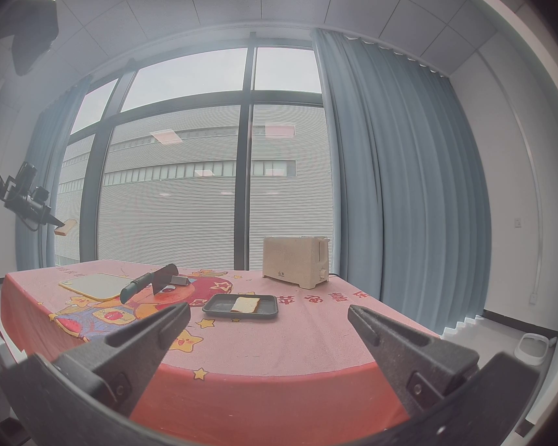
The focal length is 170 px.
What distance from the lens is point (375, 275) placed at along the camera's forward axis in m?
0.855

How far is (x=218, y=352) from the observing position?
0.206 meters

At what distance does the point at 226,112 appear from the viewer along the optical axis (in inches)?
45.20

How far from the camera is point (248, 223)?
1087 mm

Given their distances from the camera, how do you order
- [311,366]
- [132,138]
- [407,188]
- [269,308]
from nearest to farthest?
[311,366] → [269,308] → [407,188] → [132,138]

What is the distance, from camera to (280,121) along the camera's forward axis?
114.5cm

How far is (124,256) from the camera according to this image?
3.507ft

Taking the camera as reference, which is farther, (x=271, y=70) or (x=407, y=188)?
(x=271, y=70)

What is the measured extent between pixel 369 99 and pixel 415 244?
1.059 metres

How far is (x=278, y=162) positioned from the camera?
1.131 metres

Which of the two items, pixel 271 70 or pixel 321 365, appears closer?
pixel 321 365

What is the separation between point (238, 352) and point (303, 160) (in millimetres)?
1135

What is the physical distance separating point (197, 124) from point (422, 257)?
1.909 metres

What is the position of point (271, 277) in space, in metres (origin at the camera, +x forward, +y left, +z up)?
(0.638, 0.026, -0.209)

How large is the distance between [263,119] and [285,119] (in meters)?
0.160

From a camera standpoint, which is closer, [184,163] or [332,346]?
[332,346]

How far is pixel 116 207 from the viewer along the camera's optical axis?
1.075m

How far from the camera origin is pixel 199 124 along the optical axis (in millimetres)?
1134

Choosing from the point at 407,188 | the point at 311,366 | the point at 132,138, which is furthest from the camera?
the point at 132,138

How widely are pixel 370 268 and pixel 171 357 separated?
0.947m

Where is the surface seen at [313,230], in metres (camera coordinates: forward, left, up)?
(1.119, -0.226, -0.049)

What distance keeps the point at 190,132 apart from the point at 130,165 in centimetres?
60.2

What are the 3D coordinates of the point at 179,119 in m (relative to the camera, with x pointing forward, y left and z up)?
(1.126, 0.796, 0.843)
